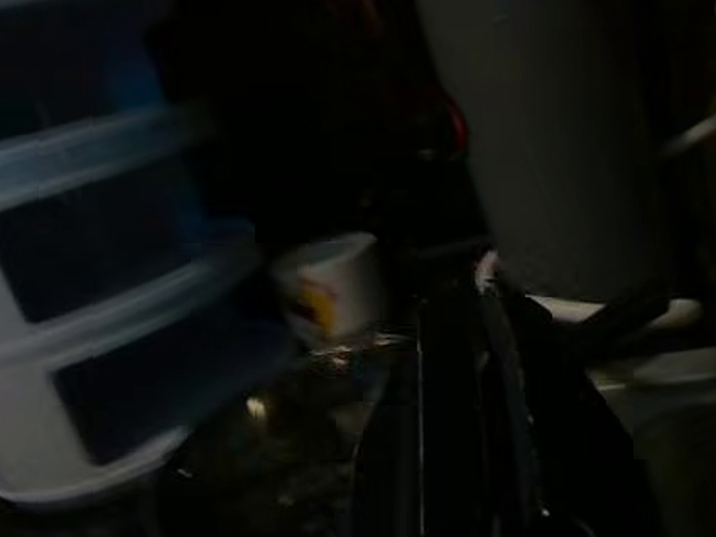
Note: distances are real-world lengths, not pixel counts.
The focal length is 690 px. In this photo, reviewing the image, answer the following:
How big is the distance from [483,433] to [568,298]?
35.7 cm

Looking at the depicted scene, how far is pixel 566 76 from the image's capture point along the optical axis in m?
0.374

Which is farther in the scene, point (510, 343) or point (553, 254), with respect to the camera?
point (553, 254)

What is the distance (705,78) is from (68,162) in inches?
15.39

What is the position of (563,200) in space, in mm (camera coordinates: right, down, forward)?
(122, -41, 395)

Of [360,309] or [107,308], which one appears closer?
[107,308]

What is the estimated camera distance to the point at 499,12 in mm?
368

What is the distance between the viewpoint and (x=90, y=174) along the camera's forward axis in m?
0.419

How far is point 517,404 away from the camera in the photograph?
0.246ft

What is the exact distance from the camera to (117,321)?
433 millimetres

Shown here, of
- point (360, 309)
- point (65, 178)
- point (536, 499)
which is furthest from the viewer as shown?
point (360, 309)

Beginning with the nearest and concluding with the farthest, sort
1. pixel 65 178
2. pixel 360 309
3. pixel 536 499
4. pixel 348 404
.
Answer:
pixel 536 499, pixel 348 404, pixel 65 178, pixel 360 309

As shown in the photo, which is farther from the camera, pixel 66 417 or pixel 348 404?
pixel 66 417

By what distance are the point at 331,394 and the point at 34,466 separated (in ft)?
0.729

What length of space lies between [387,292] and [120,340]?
208 mm

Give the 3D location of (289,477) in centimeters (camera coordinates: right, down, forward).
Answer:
(-3.0, 9.3, 32.0)

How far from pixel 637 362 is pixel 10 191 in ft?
1.249

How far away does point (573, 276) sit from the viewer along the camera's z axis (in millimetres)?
408

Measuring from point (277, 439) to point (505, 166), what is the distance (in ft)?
0.664

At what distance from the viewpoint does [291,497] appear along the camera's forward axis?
1.014 feet

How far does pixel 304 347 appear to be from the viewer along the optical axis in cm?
54.2

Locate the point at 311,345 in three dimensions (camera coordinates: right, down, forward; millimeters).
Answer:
(-35, 58, 537)

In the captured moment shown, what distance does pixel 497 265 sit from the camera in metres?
0.443
